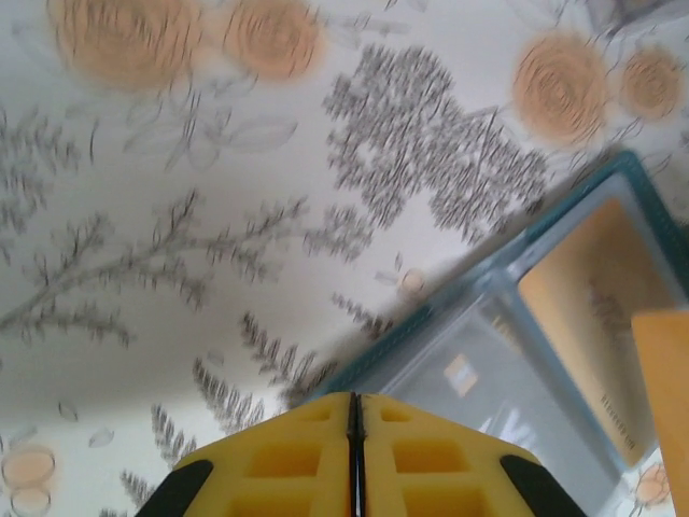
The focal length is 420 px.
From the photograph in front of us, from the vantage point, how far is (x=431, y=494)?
57 mm

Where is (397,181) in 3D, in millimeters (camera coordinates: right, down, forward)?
(17, -26, 141)

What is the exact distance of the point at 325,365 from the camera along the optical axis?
0.137 metres

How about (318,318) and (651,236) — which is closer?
(318,318)

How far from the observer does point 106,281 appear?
0.121 metres

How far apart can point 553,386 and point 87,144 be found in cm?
16.3

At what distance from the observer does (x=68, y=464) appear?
12.0 centimetres

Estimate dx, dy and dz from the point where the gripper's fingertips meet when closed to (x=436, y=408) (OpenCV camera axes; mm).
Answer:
(25, 11, 34)

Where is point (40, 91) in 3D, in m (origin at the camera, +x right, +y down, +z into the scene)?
(-0.086, -0.047, 0.115)

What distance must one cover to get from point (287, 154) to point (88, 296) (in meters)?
0.072

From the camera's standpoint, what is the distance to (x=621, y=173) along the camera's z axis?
156 mm

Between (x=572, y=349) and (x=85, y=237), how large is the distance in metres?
0.158

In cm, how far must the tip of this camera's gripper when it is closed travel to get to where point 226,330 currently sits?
5.4

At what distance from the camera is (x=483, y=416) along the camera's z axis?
131mm

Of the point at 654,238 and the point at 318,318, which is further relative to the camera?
the point at 654,238

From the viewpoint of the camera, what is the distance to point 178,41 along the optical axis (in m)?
0.123

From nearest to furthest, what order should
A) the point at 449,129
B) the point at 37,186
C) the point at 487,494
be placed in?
the point at 487,494
the point at 37,186
the point at 449,129

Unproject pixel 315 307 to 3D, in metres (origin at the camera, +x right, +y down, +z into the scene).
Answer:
(-0.010, 0.016, 0.135)

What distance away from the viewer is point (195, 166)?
0.125 meters

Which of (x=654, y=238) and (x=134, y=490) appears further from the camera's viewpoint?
(x=654, y=238)

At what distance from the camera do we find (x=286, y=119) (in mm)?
131

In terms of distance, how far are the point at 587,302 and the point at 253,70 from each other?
0.135 m

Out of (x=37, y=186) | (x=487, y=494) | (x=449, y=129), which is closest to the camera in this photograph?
(x=487, y=494)

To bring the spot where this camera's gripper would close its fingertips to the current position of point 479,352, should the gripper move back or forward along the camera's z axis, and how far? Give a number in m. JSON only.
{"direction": "forward", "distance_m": 0.037}

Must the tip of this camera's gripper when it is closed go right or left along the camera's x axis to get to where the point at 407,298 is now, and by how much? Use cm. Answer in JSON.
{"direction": "right", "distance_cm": 1.8}

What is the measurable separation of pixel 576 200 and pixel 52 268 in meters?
0.172

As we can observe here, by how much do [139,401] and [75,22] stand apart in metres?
0.110
